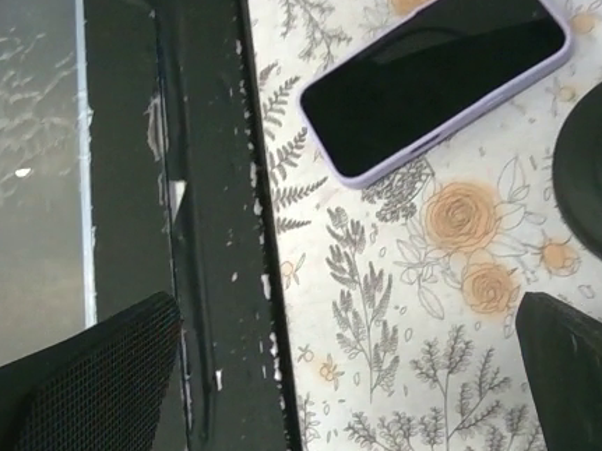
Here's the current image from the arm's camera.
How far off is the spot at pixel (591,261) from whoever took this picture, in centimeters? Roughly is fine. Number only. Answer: 29
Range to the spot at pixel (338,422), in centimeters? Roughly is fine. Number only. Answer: 32
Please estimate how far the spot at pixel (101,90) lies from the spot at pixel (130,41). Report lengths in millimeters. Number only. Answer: 41
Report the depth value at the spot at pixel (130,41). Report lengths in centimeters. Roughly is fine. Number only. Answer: 44
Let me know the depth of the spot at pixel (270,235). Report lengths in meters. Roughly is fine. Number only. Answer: 0.37
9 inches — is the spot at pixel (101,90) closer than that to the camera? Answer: no
